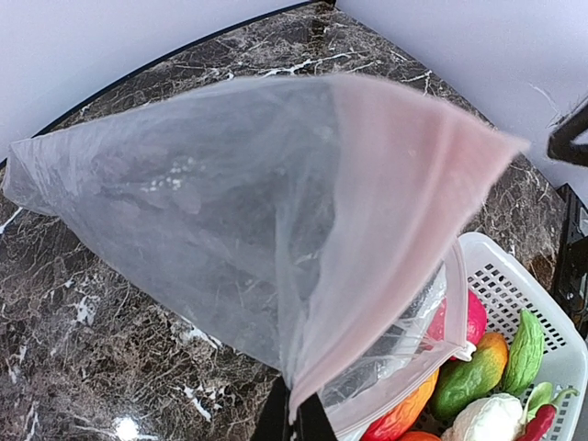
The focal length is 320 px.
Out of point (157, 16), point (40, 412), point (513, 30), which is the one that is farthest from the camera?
point (513, 30)

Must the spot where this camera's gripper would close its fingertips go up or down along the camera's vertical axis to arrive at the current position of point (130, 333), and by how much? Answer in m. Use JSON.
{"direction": "down", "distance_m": 0.052}

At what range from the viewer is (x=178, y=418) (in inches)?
9.41

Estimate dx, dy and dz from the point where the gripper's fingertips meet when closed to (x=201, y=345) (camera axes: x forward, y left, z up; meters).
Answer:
(0.180, 0.081, -0.062)

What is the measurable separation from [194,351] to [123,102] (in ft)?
1.091

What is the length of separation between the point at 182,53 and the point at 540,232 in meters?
0.676

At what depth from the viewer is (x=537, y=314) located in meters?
0.252

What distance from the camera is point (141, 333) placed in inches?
10.44

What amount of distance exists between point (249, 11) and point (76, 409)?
2.200 ft

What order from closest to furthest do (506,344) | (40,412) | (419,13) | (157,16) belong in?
1. (40,412)
2. (506,344)
3. (157,16)
4. (419,13)

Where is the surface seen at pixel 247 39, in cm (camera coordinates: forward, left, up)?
(47.5, 6.6, 31.0)

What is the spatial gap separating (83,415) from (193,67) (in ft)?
1.536

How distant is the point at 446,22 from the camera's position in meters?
0.507

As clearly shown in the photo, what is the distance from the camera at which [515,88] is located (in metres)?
0.495

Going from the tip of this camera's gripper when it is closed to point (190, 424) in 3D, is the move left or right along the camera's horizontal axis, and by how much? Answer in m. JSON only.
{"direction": "left", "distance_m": 0.090}

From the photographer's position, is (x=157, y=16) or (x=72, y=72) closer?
(x=72, y=72)

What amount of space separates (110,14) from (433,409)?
604 millimetres

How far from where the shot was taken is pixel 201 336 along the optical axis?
0.277 metres

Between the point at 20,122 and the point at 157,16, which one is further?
the point at 157,16

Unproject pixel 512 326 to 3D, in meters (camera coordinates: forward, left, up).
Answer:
(0.280, -0.256, -0.119)

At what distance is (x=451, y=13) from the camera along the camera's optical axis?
0.486m

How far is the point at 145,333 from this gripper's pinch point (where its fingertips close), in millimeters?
227

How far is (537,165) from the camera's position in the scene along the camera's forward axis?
1.823 ft

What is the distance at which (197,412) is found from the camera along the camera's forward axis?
0.245 meters

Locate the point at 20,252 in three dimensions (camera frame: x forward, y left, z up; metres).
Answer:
(0.265, 0.297, -0.034)

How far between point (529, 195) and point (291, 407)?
0.602m

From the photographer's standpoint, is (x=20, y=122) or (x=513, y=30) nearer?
(x=20, y=122)
